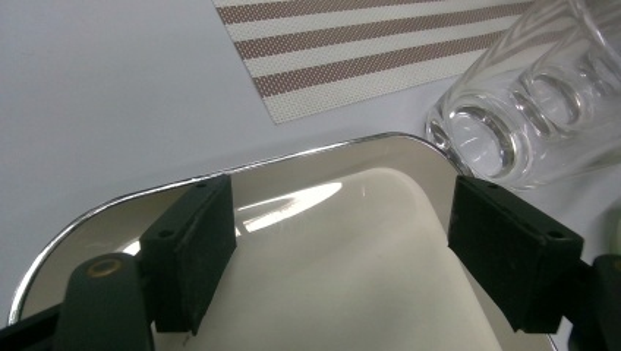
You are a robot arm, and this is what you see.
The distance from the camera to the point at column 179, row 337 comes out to 85 mm.
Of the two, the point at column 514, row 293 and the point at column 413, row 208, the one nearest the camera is the point at column 514, row 293.
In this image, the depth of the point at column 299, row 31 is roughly 171 mm.
